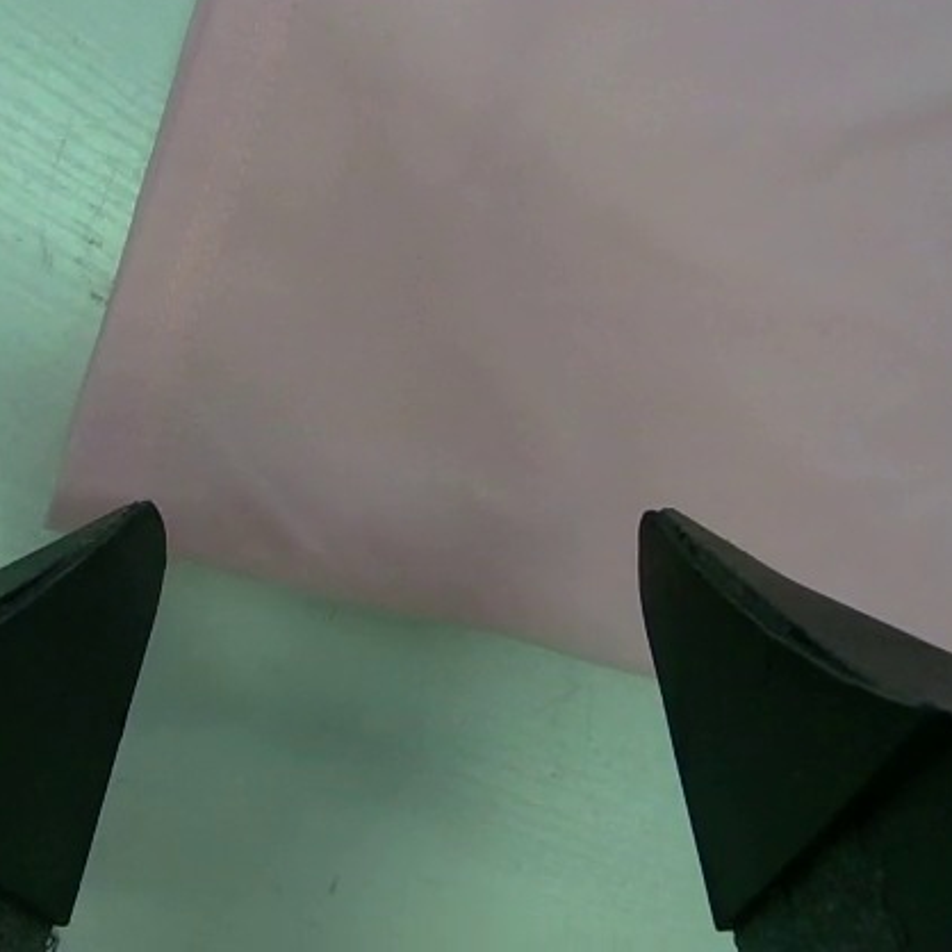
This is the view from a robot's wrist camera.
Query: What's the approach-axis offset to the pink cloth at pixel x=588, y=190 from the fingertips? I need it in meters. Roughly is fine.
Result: 0.10
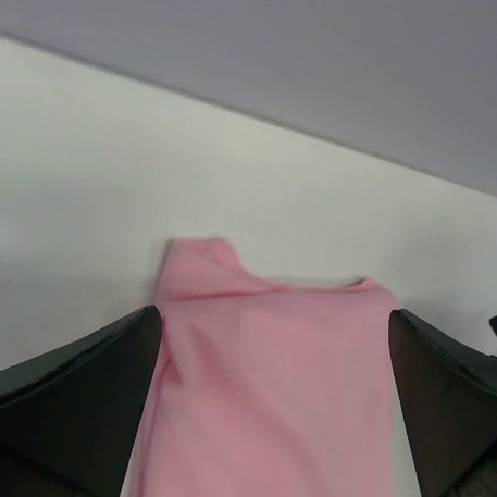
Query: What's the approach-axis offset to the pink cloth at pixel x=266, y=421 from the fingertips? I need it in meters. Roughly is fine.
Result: 0.03
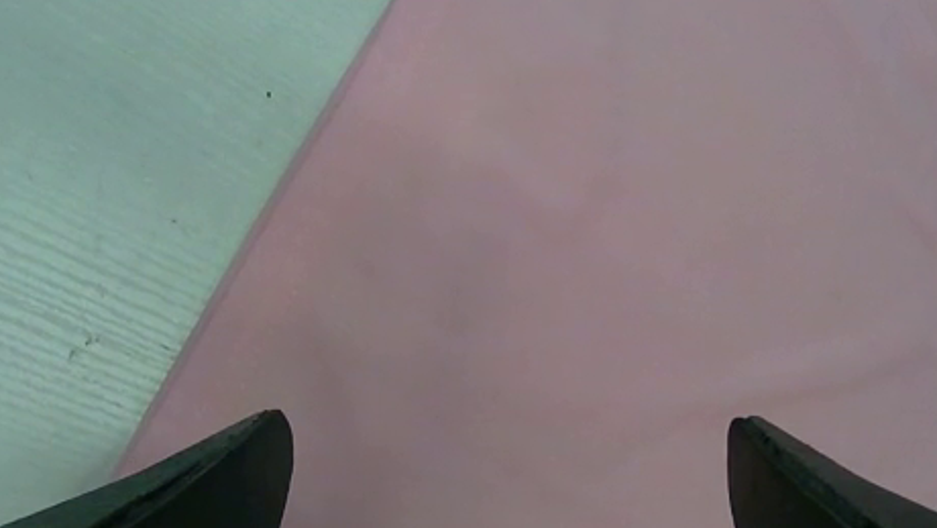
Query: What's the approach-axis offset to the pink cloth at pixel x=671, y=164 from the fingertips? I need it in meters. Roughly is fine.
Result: 0.18
